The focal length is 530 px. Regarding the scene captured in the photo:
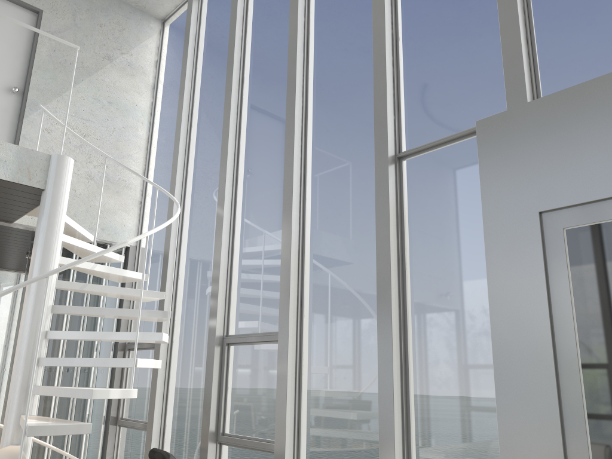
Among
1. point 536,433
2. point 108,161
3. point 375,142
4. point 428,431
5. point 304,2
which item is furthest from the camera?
point 108,161

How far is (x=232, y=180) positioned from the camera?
15.8 feet

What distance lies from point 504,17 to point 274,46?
2378mm

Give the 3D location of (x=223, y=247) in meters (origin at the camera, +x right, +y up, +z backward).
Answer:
(-0.72, -0.16, -4.62)

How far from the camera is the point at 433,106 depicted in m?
3.36

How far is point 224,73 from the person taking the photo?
5423 millimetres

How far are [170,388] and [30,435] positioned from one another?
1.99m

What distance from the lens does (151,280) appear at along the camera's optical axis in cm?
567

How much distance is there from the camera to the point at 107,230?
583 cm

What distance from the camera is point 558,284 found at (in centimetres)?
248

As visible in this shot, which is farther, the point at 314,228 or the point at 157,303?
the point at 157,303

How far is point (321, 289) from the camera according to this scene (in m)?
3.76

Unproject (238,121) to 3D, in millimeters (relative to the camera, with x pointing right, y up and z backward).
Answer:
(-634, 1022, -4994)

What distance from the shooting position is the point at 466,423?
277cm

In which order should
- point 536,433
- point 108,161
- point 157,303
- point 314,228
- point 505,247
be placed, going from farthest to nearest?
point 108,161, point 157,303, point 314,228, point 505,247, point 536,433

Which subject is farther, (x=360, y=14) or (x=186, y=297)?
(x=186, y=297)

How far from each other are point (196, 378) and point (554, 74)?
365cm

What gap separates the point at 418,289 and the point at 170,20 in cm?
525

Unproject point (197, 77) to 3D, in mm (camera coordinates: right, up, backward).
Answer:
(-1196, 1671, -5844)

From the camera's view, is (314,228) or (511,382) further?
(314,228)

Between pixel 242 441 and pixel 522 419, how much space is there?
225cm

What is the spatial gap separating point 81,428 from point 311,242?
6.32 feet

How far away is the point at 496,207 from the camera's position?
109 inches
